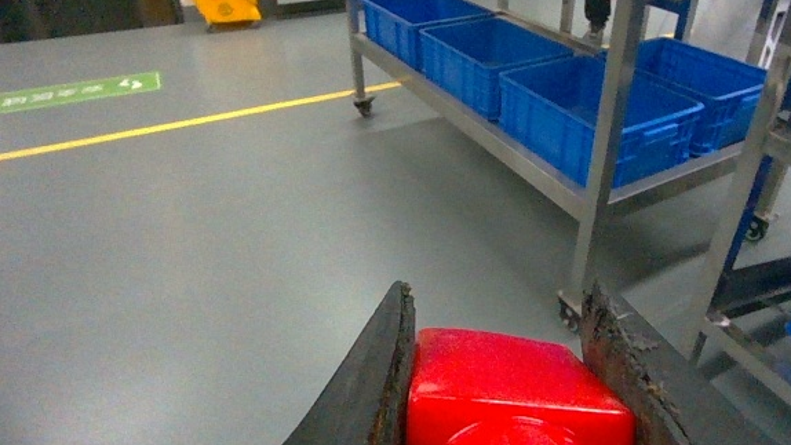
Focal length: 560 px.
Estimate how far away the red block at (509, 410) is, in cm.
7.6
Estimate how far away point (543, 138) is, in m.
1.391
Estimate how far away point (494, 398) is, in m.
0.076
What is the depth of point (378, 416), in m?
0.068
